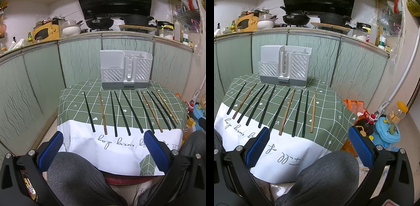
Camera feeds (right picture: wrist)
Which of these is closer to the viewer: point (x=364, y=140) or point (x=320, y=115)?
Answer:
point (x=364, y=140)
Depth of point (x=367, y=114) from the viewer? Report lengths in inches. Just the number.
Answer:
26.0
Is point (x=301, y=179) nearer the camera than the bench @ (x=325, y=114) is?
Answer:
Yes.
